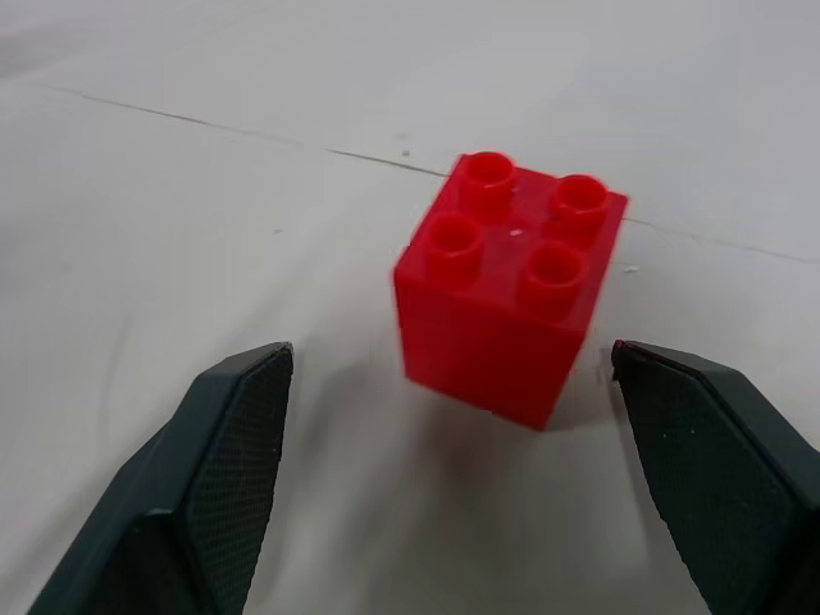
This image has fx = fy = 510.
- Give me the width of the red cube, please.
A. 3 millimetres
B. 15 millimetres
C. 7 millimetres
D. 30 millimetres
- D
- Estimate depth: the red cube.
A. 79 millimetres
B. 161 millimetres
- A
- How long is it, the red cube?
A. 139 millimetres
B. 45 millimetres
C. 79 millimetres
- B
